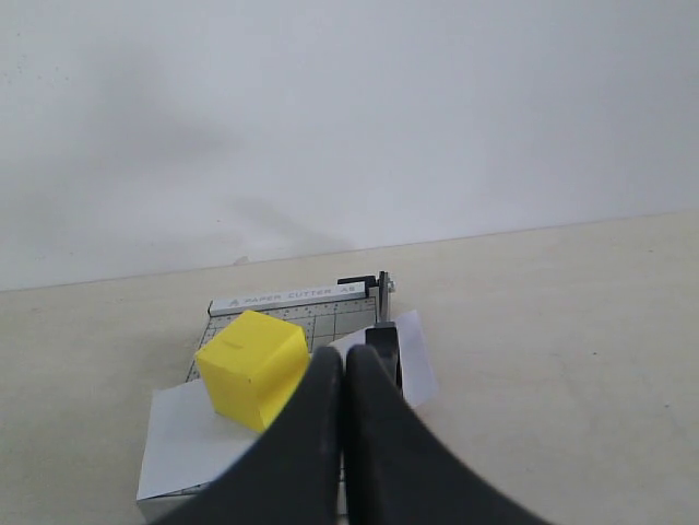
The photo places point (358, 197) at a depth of 65.7 cm.
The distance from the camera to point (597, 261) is 58.6 cm.
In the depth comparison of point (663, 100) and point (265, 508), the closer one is point (265, 508).
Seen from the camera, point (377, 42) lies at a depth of 56.0 cm.
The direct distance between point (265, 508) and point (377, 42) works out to 54.9 cm.
